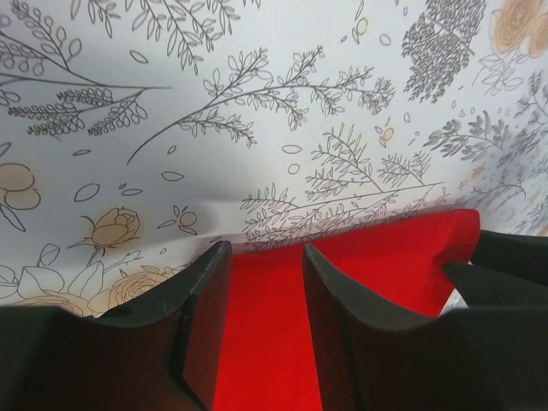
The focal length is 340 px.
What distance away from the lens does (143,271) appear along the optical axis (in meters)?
0.151

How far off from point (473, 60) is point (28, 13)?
0.676 feet

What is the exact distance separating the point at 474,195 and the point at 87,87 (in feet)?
0.995

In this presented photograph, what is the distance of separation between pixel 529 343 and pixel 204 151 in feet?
0.389

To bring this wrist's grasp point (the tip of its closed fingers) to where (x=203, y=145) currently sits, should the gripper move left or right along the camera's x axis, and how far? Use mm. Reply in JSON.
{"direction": "left", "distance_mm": 24}

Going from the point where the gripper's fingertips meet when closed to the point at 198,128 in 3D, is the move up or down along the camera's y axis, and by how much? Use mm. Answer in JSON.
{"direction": "up", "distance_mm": 48}

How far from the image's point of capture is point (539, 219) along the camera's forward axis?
0.441 metres

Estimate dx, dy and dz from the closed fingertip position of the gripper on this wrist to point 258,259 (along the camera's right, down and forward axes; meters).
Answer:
(-0.003, 0.009, 0.028)

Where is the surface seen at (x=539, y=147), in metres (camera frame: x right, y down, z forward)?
(0.250, -0.056, 0.305)

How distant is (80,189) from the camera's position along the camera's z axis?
117 mm

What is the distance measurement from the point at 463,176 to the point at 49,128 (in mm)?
271

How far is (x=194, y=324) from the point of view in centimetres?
8.0

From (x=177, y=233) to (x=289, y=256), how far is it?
0.067 meters

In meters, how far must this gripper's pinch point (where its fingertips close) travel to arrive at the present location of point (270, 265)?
0.033

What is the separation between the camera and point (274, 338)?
0.197 metres

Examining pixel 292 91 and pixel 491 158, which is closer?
pixel 292 91

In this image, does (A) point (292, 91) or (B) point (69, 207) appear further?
(A) point (292, 91)

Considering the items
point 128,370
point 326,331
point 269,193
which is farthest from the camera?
point 269,193

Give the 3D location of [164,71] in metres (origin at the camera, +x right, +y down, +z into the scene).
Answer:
(-0.033, -0.045, 0.109)

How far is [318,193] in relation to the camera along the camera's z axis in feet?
0.597

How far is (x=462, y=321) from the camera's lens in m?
0.032

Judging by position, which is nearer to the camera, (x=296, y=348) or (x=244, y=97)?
(x=244, y=97)

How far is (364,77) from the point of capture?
0.154 m

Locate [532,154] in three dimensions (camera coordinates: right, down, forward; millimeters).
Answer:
(243, -50, 304)

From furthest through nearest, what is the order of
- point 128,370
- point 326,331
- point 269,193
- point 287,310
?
point 287,310 → point 269,193 → point 326,331 → point 128,370

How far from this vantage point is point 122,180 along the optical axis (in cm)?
12.2

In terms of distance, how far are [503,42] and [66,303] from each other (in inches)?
10.39
